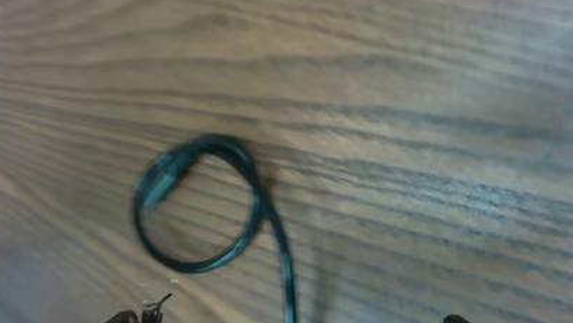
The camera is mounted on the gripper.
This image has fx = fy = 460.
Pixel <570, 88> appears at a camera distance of 14.1 centimeters.
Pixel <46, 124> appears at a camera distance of 26.4 centimeters.
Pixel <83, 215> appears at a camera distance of 24.7 centimeters.
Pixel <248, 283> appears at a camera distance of 19.6 centimeters.
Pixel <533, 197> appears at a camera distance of 14.5 centimeters.
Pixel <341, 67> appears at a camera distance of 17.9 centimeters.
